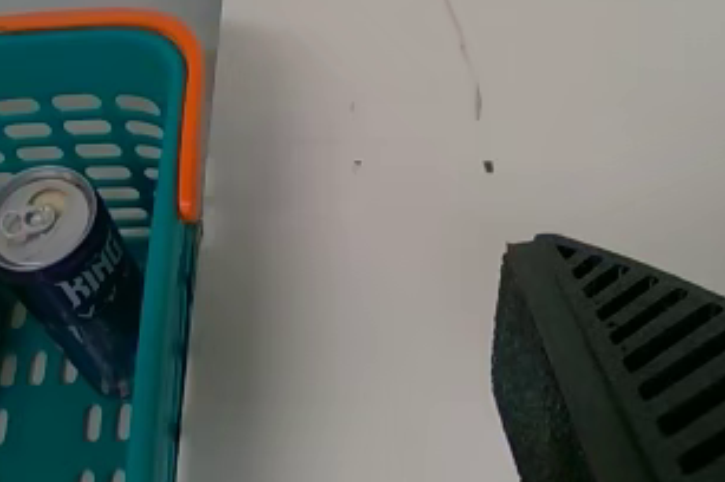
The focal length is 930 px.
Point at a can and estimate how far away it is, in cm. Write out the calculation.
Location: (50, 242)
Opposite edges: (35, 315), (121, 244)
Size in pixels = sqrt((121 - 35)^2 + (315 - 244)^2) = 112 px
Real size ≈ 5.2 cm
Distance from the camera = focal length * real size / size in pixels = 930 * 5.2 / 112 = 43.2 cm
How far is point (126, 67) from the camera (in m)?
0.439
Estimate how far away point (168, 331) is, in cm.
31.9
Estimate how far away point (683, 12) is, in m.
0.439
